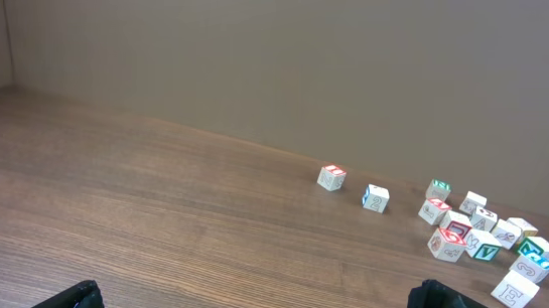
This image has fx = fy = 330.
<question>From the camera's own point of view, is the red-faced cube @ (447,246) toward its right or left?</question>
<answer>right</answer>
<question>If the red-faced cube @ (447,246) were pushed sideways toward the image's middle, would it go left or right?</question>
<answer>left</answer>
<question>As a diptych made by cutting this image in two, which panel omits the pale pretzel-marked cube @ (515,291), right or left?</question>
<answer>left</answer>
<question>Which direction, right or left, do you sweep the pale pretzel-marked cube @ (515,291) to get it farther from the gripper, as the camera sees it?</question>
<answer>right</answer>
